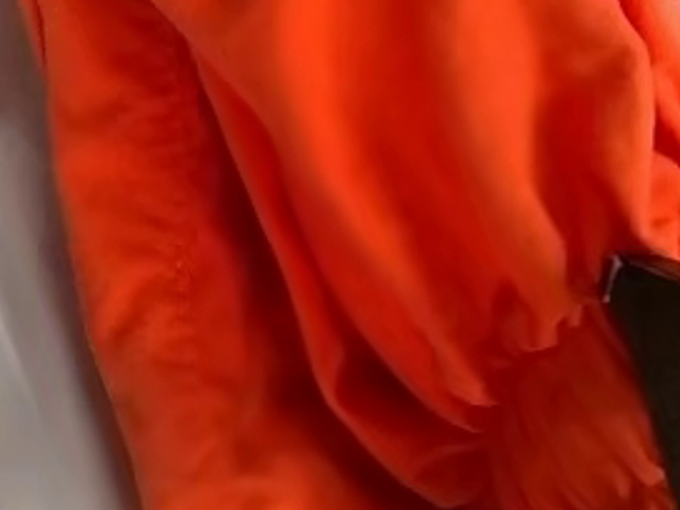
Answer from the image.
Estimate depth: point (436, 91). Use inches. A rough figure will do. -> I'd say 4 inches.
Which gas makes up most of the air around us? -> Nitrogen makes up most of the air around us.
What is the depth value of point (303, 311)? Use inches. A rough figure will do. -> It's roughly 4 inches from the lens.
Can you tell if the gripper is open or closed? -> No, too little of the gripper can be made out to tell whether it is open or closed.
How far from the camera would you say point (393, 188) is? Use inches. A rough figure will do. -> 4 inches from the camera.
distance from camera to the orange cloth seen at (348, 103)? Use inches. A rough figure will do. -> Looks like 4 inches.
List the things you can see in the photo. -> Orange fabric, a dark object, a grey surface
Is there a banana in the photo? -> No, there is no banana in view.
